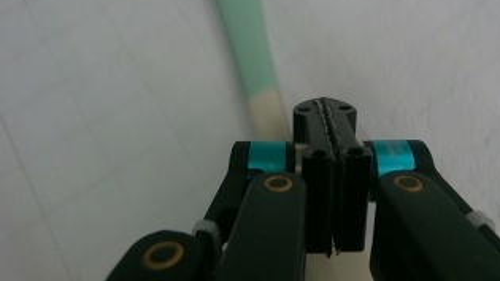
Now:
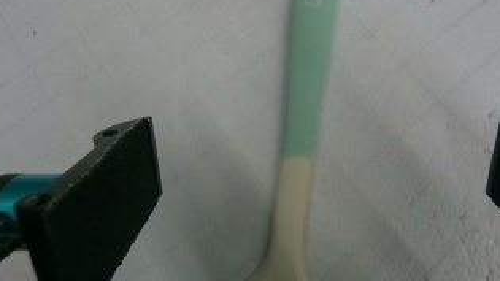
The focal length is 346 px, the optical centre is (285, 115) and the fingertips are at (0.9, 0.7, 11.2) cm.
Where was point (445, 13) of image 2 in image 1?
out of view
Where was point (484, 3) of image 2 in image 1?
out of view
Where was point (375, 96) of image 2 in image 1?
[451, 31]
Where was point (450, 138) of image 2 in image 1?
out of view
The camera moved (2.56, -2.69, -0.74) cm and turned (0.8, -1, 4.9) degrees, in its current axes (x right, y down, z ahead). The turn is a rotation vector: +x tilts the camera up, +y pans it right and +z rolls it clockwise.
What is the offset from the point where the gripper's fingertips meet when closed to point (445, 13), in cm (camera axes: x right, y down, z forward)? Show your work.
Same point in image 1: out of view, so can't triangulate
Depth by eye ≈ 14.3 cm
Right of the camera = (x - centre x) * depth / focal length = (445 - 285) * 14.3 / 346 = 6.6 cm
Down from the camera = (y - centre y) * depth / focal length = (13 - 115) * 14.3 / 346 = -4.2 cm
From the fingertips = (right, down, depth) - fingertips = (6.6, -4.2, 14.3) - (0.9, 0.7, 11.2) = (5.7, -4.9, 3.1) cm
Between the fingers? no
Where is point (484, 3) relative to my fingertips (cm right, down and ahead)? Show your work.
Same point in image 1: out of view, so can't triangulate
Depth by eye ≈ 14.3 cm
Right of the camera = (x - centre x) * depth / focal length = (484 - 285) * 14.3 / 346 = 8.2 cm
Down from the camera = (y - centre y) * depth / focal length = (3 - 115) * 14.3 / 346 = -4.6 cm
From the fingertips = (right, down, depth) - fingertips = (8.2, -4.6, 14.3) - (0.9, 0.7, 11.2) = (7.3, -5.3, 3.1) cm
Between the fingers? no
